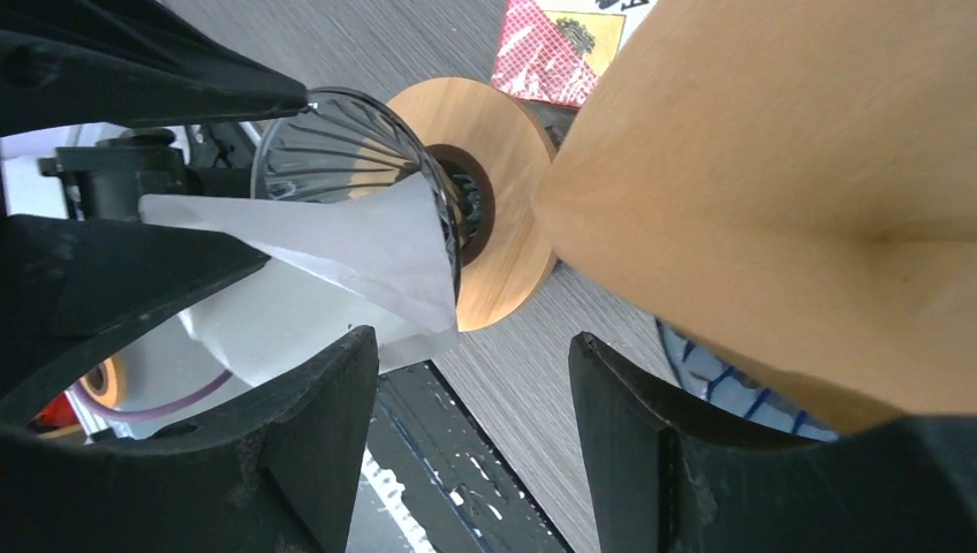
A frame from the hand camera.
the white paper filter side relative to gripper (left/right): Left.
the white paper filter forward offset from fingertips along the gripper's axis: 1.8 centimeters.
